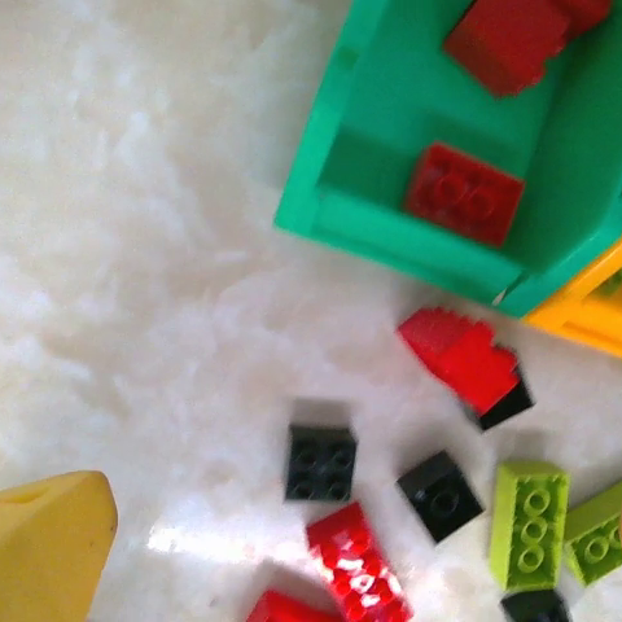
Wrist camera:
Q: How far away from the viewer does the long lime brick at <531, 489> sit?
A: roughly 264 millimetres
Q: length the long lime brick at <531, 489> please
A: roughly 68 millimetres
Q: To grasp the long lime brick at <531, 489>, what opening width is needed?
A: roughly 38 millimetres
